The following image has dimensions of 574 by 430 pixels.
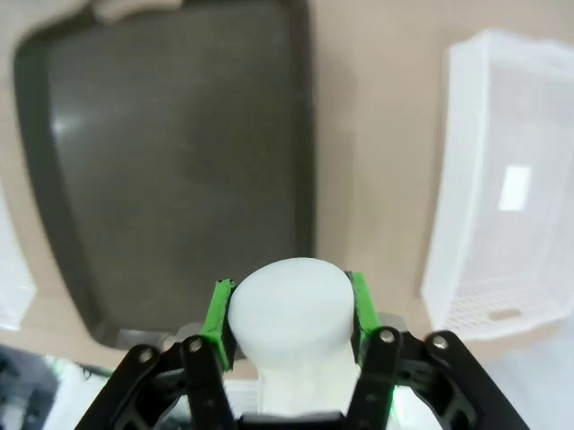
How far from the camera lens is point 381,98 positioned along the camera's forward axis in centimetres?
26.2

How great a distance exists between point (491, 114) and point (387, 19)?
137mm

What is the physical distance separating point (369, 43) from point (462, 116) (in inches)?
3.90

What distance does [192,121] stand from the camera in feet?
0.87

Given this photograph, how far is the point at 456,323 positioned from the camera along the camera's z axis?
306mm

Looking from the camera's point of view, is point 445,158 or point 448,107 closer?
point 448,107

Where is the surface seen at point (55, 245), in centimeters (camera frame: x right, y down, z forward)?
(-25.4, 2.3, 29.1)

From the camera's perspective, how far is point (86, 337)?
0.39 meters

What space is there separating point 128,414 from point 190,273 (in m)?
0.26

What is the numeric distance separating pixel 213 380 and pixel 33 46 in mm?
331

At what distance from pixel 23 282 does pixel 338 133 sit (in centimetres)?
42.0

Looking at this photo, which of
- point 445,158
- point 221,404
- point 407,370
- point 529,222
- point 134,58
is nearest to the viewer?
point 221,404

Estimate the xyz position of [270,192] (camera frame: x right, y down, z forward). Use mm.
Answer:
(-16, -29, 296)

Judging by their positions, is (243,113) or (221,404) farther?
(243,113)

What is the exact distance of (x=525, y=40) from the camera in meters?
0.23

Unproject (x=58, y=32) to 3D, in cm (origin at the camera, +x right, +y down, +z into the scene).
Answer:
(-21.1, -17.6, 20.6)

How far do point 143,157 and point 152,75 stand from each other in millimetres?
76

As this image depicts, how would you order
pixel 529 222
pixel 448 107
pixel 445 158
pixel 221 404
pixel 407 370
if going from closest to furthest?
pixel 221 404 → pixel 407 370 → pixel 448 107 → pixel 445 158 → pixel 529 222

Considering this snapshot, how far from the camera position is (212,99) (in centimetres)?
25.8

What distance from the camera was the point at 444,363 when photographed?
0.09 metres

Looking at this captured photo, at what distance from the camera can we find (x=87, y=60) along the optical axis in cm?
23.4

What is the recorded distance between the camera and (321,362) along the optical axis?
11.7 centimetres

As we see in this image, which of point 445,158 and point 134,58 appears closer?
point 134,58
